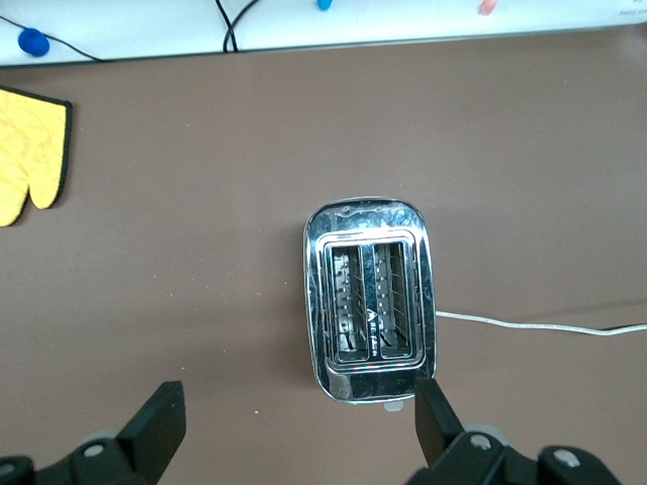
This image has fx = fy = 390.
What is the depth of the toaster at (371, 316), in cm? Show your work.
Real span ≈ 24.3 cm
Opposite edges: (362, 199), (378, 401)
Span in the image = √((378 − 362)² + (401 − 199)²) = 203 px
Distance from the camera = focal length × real span / span in the image = 390 × 24.3 / 203 = 46.7 cm
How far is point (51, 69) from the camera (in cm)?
65.0
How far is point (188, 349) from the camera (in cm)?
64.3
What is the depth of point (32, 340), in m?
0.64
